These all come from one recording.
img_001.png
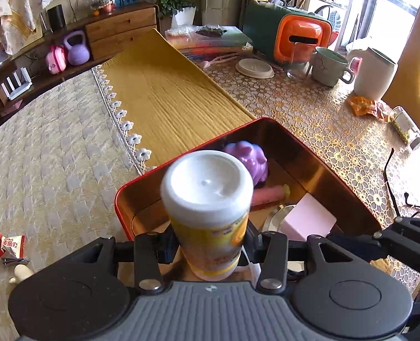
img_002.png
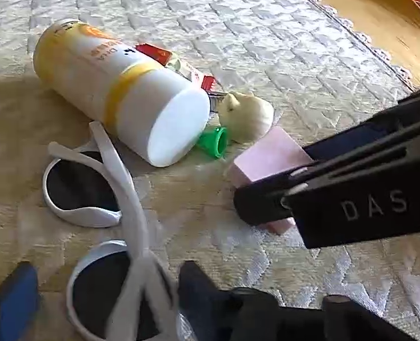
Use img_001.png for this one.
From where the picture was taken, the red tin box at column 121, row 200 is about 6.3 in away.
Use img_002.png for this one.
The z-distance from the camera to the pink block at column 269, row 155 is 8.2 in.
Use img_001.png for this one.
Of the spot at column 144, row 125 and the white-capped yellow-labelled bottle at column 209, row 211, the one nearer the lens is the white-capped yellow-labelled bottle at column 209, row 211.
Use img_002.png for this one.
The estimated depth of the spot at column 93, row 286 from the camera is 6.2 in.
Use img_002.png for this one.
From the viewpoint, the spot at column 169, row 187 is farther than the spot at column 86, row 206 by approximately 1.1 in.
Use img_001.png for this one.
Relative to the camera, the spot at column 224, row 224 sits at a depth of 3.3 in.
